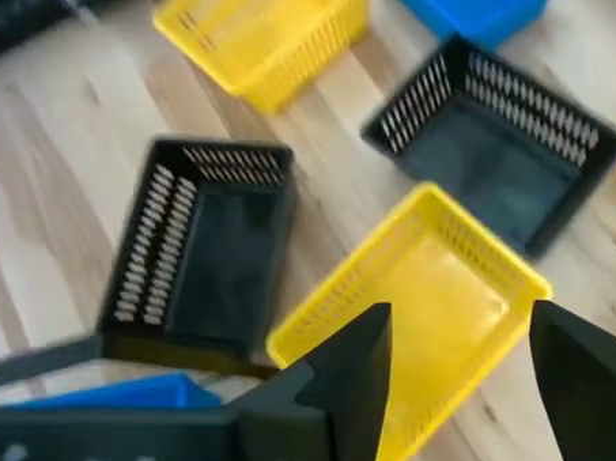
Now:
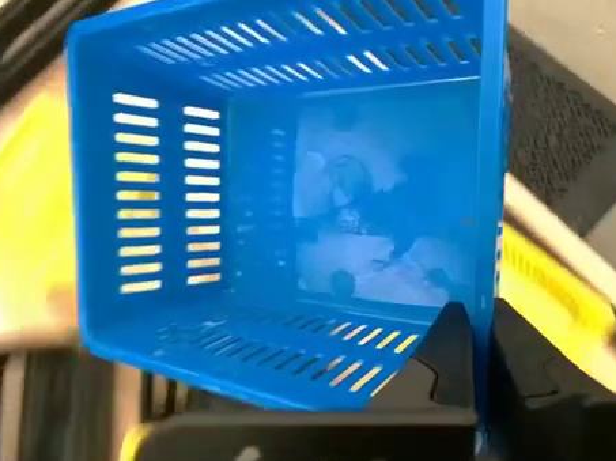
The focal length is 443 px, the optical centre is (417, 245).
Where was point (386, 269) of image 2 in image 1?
out of view
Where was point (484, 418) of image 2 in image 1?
on the gripper
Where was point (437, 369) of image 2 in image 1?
on the gripper
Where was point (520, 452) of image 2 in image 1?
on the gripper
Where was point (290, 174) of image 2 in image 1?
out of view
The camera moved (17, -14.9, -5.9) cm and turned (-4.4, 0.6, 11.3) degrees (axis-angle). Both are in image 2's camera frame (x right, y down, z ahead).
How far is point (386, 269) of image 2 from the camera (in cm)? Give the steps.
Match in image 1: out of view, so can't triangulate
Estimated depth ≈ 17.5 cm
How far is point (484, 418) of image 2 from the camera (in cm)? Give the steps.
Match in image 1: it moves with the camera, so can't triangulate
Estimated depth ≈ 8.6 cm
